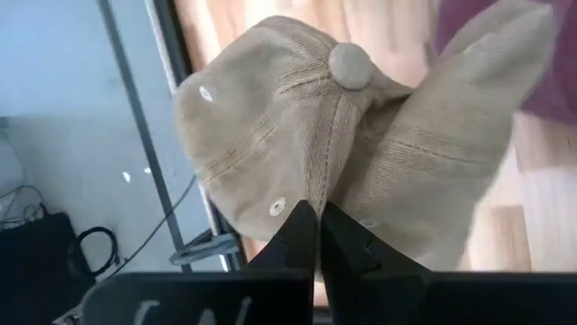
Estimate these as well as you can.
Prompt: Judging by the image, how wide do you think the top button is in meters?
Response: About 0.019 meters

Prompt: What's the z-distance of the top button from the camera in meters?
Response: About 0.114 meters

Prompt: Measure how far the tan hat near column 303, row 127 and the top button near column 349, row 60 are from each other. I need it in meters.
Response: About 0.032 meters

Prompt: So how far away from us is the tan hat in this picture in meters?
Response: About 0.116 meters

